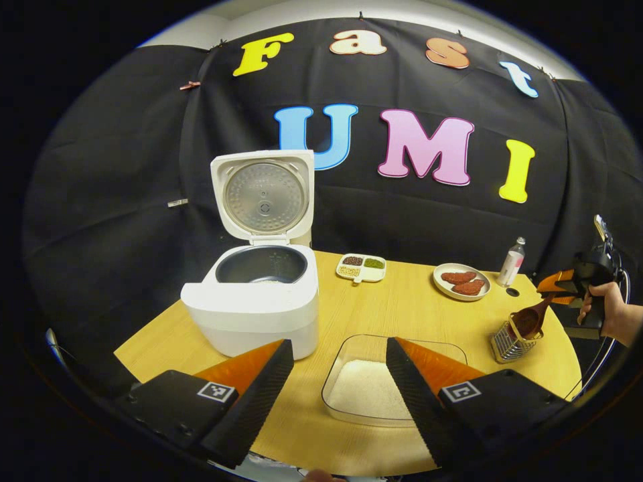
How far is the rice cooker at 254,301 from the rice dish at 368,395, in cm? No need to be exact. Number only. 25
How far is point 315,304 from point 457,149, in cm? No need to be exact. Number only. 78
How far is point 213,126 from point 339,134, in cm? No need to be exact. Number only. 59
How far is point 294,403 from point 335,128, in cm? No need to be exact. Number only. 92
